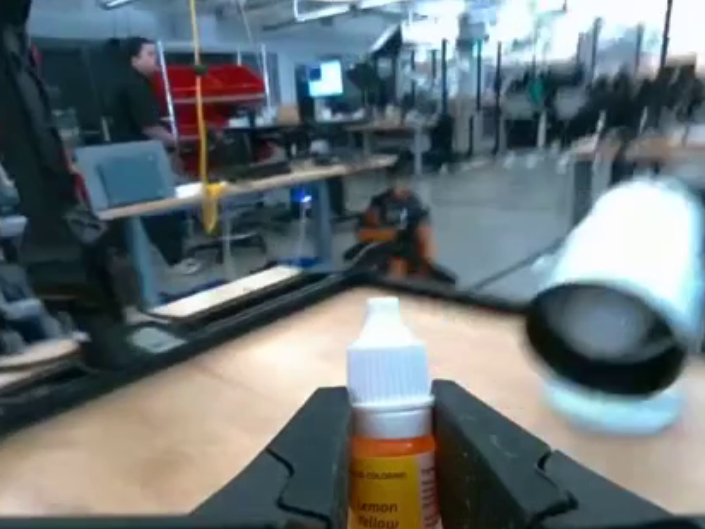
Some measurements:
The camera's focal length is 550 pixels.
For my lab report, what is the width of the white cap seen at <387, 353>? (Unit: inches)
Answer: 0.6in
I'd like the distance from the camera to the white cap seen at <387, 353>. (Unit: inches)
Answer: 3.9in
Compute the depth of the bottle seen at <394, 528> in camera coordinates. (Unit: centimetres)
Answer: 9.4cm
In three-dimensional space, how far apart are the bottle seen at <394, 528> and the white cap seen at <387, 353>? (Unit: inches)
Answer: 1.2in
